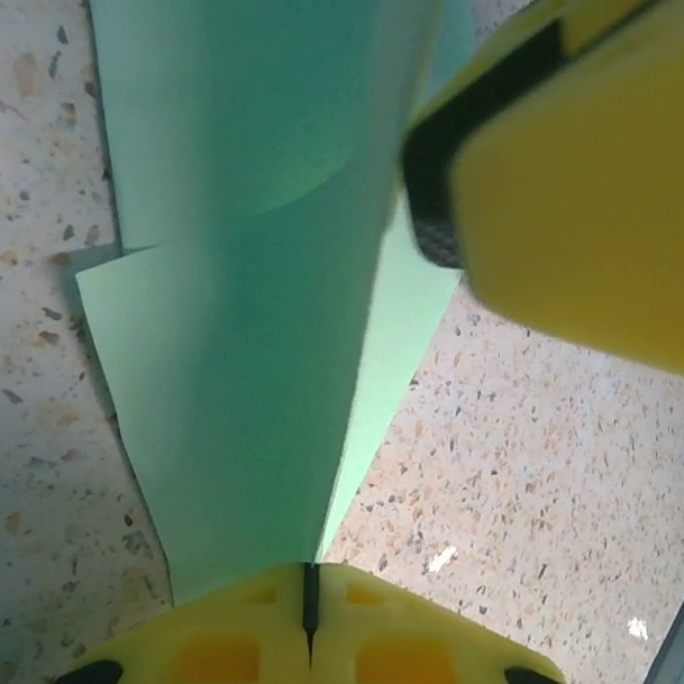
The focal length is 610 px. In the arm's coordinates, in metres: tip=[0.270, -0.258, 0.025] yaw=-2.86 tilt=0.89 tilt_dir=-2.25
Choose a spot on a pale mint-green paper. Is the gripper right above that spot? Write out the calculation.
Pale mint-green paper: at (261, 339)
Going straight down, the gripper lands at: (248, 572)
Offset right in the image ~ -0.004 m
Offset up in the image ~ 0.040 m
Image right, in the arm's axes = (cos(yaw), sin(yaw)) = (cos(-2.86), sin(-2.86)) = (-0.961, -0.278)
Image up, in the arm's axes = (-sin(yaw), cos(yaw)) = (0.278, -0.961)
Move = offset right * image right + offset up * image up = -0.004 * (-0.961, -0.278) + 0.040 * (0.278, -0.961) = (0.015, -0.037) m
Target = tip + move = (0.270, -0.258) + (0.015, -0.037) = (0.285, -0.295) m
Distance to move = sqrt(0.015**2 + (-0.037)**2) = 0.040 m
Lined up (within 0.02 m)? 0.040 >= 0.02, so no
